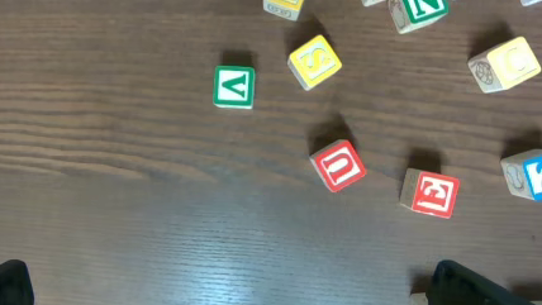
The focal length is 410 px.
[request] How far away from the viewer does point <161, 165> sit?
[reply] 347 mm
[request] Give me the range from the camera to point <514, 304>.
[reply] 76 mm
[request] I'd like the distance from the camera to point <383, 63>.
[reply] 347 mm
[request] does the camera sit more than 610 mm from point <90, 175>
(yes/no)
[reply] no
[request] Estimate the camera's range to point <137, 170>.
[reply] 347 mm
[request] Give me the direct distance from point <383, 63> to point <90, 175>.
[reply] 266 mm
